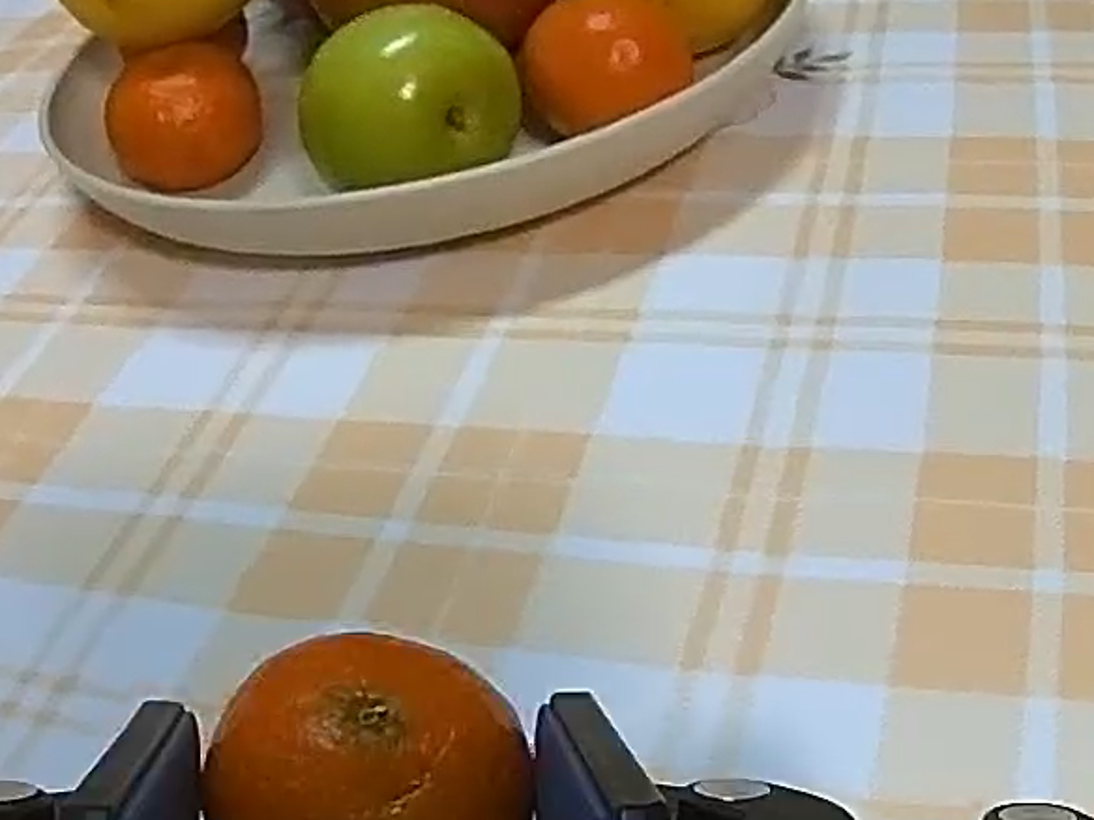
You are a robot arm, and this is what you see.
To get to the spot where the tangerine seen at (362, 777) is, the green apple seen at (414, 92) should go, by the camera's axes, 1.0 centimeters to the left, 9.9 centimeters down and 14.3 centimeters back.
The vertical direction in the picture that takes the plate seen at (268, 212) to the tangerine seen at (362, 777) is down.
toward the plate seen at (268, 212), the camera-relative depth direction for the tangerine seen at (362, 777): farther
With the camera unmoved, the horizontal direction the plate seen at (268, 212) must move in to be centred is right.
